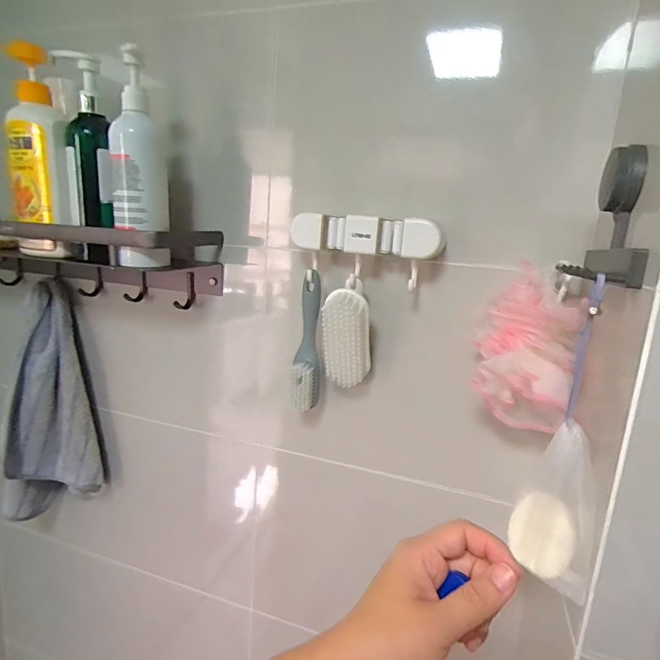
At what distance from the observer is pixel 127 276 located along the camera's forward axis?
677 mm

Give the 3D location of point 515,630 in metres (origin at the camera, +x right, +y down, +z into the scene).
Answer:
(0.254, 0.410, 0.598)

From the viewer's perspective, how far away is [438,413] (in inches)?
23.91

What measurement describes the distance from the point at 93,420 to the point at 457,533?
0.69 m

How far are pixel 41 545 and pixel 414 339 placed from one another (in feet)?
2.68

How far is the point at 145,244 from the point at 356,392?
1.093 ft

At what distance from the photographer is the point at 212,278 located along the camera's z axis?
642mm

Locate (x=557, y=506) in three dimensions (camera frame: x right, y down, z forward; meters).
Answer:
(0.196, 0.152, 0.378)

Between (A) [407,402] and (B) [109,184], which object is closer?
(B) [109,184]

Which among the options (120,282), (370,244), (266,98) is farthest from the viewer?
(120,282)

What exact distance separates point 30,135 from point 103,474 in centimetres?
53.2

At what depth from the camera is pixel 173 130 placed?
1.894ft

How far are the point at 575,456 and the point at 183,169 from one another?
1.851 feet

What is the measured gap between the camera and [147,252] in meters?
0.52

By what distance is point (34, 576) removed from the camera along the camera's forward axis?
2.838ft

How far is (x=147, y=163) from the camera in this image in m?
0.51

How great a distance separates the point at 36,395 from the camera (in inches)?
27.47

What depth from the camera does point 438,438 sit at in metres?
0.61

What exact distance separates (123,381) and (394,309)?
1.641 ft

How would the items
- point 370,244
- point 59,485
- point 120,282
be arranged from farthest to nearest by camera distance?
point 59,485
point 120,282
point 370,244

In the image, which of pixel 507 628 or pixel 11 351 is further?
pixel 11 351

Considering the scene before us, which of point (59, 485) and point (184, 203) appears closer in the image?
point (184, 203)

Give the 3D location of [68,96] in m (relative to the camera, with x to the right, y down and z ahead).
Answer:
(-0.343, -0.308, 0.577)
